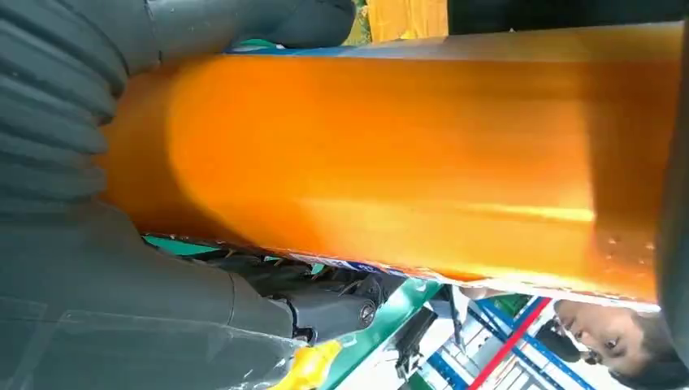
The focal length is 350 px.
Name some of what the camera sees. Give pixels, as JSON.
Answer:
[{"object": "bottle", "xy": [391, 155]}]

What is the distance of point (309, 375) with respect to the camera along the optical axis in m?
0.489

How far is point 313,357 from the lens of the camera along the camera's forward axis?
0.490 m

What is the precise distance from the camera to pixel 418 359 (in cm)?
89.8
